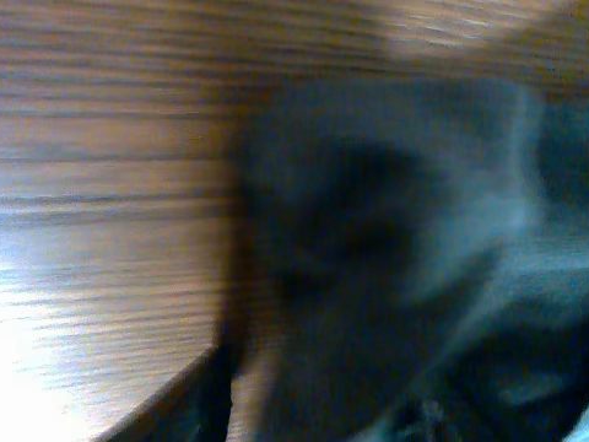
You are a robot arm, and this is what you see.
So how far away from us is the point at 518,28 in this picture? Answer in a sentence.
It's about 8.6 centimeters away.
How far does the camera sit from the point at 44,129? Answer in a sentence.
That's 7.2 centimeters.
the depth at the point at 216,22? Answer in a sentence.
It's about 7.2 centimeters away.
Report the depth value at the point at 442,419. Answer in a sentence.
It's 7.1 centimeters away.
distance from camera to the point at 414,73? Answer in a sentence.
The point at 414,73 sits about 8.4 centimeters away.
